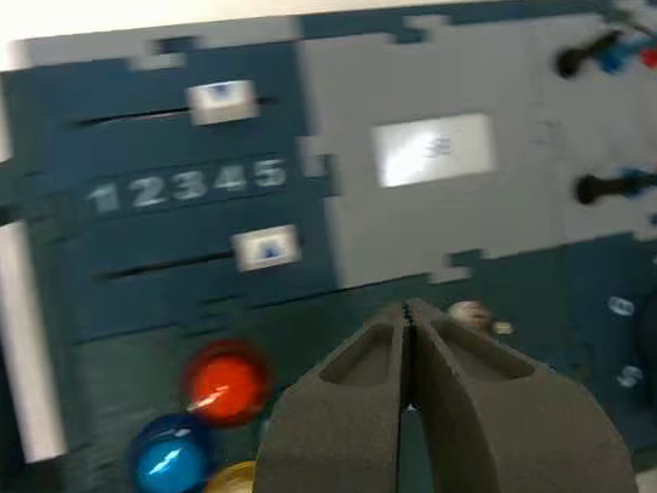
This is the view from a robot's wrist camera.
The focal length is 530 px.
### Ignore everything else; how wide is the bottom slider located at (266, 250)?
1.5 centimetres

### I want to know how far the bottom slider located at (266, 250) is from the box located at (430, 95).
9.0 centimetres

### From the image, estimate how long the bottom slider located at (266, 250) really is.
2.3 centimetres

